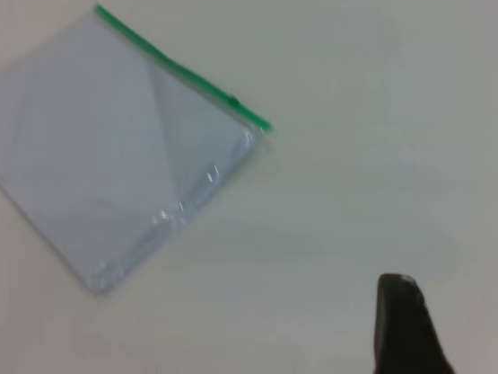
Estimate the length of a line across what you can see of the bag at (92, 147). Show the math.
True size ≈ 23.1 cm
Edge pixels: (21, 211), (183, 67)
Size in the image = √((183 − 21)² + (211 − 67)²) = 217 px
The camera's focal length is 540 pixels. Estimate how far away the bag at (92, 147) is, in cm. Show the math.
Distance = focal length × true size ÷ size in the image = 540 × 23.1 ÷ 217 = 57.5 cm
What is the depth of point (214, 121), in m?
0.598
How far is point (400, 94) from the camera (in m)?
0.604
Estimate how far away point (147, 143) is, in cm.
58.8
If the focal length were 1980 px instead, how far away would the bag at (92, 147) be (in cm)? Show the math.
Distance = focal length × true size ÷ size in the image = 1980 × 23.1 ÷ 217 = 210.8 cm
